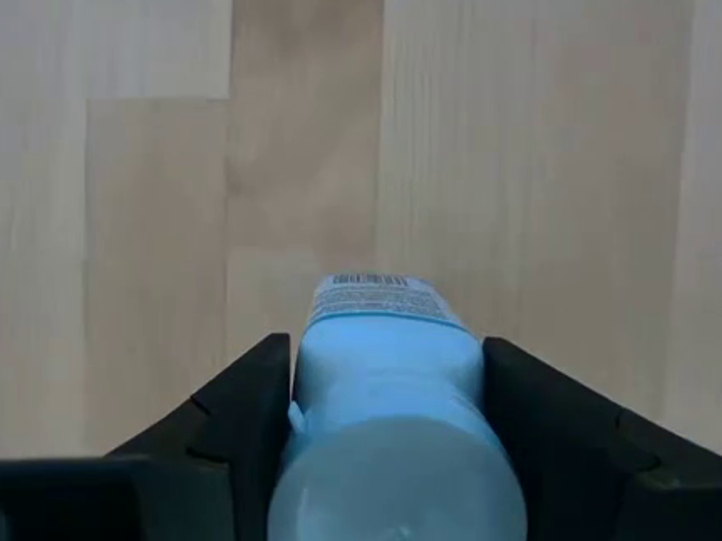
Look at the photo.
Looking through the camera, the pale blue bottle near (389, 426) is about 7.3 centimeters away.
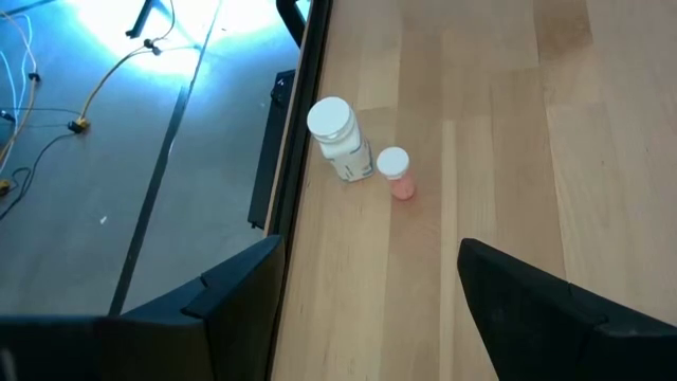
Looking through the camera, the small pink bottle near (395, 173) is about 27.7 centimeters away.
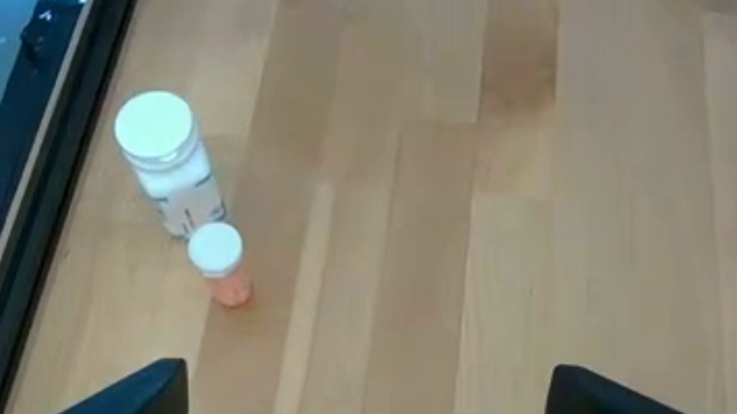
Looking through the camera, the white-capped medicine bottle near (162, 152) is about 32.2 centimeters away.
